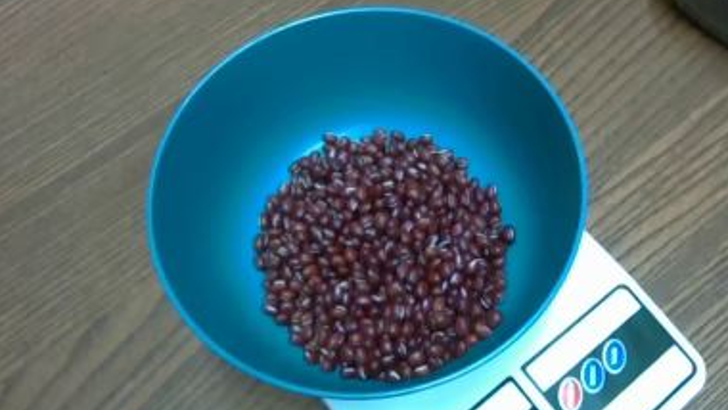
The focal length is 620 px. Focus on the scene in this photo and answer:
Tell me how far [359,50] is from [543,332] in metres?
0.155

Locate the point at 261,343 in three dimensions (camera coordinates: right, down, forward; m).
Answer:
(-0.041, 0.058, 0.262)

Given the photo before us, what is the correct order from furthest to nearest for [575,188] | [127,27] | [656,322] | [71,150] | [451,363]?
[127,27], [71,150], [656,322], [451,363], [575,188]

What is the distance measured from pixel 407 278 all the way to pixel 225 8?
0.818 ft

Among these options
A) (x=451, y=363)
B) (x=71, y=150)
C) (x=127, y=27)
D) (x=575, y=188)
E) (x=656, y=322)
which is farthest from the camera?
(x=127, y=27)

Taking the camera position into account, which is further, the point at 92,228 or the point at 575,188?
the point at 92,228

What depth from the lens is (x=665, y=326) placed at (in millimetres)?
279

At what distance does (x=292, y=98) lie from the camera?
0.299m

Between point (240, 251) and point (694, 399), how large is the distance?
22.8cm

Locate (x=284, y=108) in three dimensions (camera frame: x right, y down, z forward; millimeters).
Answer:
(-35, -44, 299)

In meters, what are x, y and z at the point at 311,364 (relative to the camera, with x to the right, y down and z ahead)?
(-0.021, 0.067, 0.263)

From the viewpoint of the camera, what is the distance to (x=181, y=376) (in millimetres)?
320

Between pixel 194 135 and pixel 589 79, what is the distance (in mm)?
234

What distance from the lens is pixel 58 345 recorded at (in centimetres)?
33.7

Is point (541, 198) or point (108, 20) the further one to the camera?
point (108, 20)

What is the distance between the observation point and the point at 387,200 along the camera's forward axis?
0.957 ft

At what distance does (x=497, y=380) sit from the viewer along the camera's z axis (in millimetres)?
275

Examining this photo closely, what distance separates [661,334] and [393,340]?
0.431 ft

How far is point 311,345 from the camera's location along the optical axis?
26.8cm

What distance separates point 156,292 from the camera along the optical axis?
1.127 feet

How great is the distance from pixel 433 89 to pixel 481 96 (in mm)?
25

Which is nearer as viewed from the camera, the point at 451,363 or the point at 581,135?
the point at 451,363

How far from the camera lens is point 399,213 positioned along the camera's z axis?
0.288 metres
